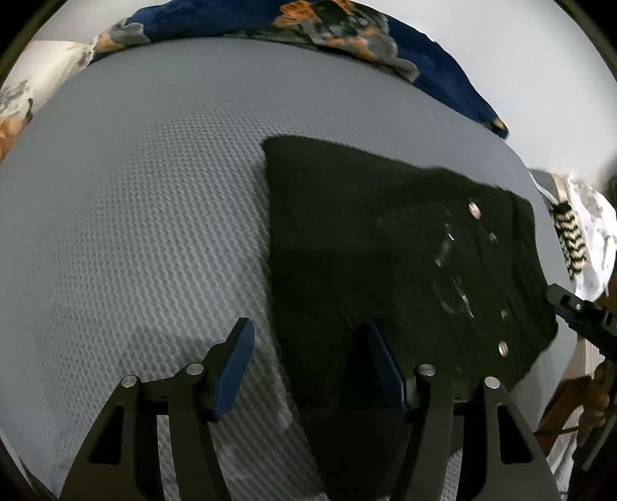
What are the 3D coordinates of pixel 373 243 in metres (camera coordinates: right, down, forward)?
(0.036, -0.010, 0.133)

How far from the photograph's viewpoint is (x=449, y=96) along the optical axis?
357 mm

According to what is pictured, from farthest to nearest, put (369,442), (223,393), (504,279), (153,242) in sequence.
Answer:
(504,279) > (153,242) > (369,442) > (223,393)

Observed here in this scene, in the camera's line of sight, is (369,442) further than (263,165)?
No

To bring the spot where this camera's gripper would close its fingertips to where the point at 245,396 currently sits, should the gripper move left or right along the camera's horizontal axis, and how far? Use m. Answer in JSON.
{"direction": "left", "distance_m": 0.031}

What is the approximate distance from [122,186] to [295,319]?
15.3 centimetres

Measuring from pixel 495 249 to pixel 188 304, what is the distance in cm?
22.2

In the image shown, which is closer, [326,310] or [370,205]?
[326,310]

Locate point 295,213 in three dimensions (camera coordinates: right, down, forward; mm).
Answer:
(-8, -27, 136)

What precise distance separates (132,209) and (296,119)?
0.529 feet

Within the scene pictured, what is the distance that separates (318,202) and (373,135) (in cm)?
14.0

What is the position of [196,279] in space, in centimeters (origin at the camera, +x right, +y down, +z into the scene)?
(-6.1, 1.0, 11.9)

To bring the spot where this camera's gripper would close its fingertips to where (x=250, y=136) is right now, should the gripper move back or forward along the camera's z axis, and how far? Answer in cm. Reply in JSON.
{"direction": "forward", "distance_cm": 4.0}

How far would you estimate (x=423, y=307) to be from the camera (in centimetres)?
12.6

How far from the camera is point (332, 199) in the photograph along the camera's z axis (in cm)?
14.1

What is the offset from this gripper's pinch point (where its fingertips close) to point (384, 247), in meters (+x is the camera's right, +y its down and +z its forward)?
(0.043, -0.042, 0.002)

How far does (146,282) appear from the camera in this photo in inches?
4.33

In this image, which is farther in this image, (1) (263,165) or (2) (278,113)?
(2) (278,113)

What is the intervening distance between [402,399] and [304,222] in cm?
10.2

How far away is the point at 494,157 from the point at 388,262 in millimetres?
464

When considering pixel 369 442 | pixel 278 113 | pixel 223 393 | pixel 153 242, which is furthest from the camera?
pixel 278 113

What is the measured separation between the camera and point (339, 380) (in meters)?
0.106

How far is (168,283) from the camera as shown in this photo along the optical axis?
0.374 feet

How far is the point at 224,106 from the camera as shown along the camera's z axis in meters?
0.181

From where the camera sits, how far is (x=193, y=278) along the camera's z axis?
119 millimetres

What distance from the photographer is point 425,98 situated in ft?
1.139

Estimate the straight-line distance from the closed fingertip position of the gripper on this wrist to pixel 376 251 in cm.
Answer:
5.5
